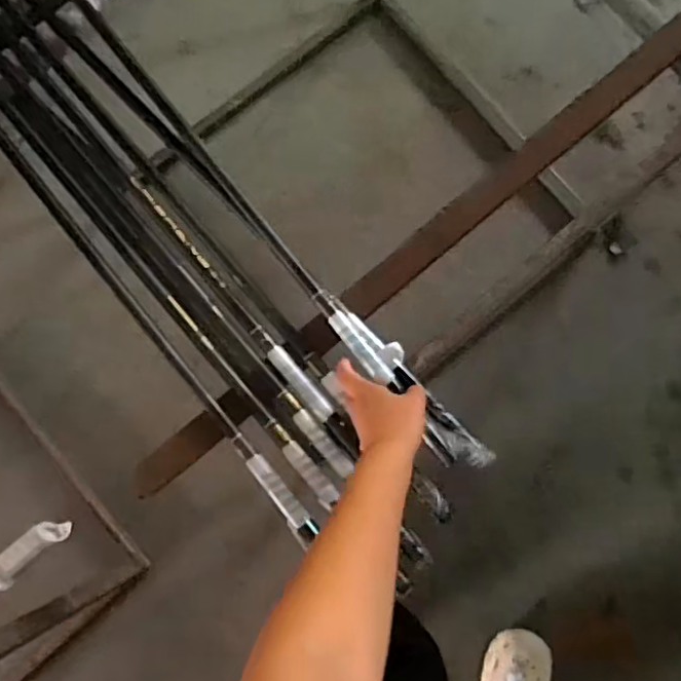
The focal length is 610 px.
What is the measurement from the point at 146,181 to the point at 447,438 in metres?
0.441

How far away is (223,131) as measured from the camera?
1.260 metres

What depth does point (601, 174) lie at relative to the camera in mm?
1189

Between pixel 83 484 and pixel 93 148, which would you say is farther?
pixel 83 484

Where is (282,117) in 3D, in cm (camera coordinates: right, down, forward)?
(-11.5, -45.3, 125.7)

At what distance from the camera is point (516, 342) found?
124.7 cm

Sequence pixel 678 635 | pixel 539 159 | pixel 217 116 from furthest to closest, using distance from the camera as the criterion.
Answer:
pixel 217 116 → pixel 678 635 → pixel 539 159

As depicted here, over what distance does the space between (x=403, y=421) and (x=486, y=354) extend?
0.786 metres

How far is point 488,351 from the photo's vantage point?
1.268m

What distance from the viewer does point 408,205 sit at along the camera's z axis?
1.258 metres

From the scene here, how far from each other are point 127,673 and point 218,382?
27.48 inches

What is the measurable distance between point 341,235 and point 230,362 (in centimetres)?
68.3

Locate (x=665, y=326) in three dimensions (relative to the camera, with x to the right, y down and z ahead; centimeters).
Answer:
(61.7, -2.8, 113.9)

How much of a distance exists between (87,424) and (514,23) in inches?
46.67

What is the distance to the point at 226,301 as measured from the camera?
0.690m

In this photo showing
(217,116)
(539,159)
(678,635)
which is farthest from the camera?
(217,116)

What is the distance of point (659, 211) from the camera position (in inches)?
44.19

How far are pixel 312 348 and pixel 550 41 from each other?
3.118ft

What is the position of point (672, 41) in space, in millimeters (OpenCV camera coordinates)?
(389, -350, 704)

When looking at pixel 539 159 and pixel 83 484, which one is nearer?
pixel 539 159

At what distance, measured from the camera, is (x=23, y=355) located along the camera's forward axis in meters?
1.166

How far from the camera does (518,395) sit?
4.114 feet

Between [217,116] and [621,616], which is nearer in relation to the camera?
[621,616]
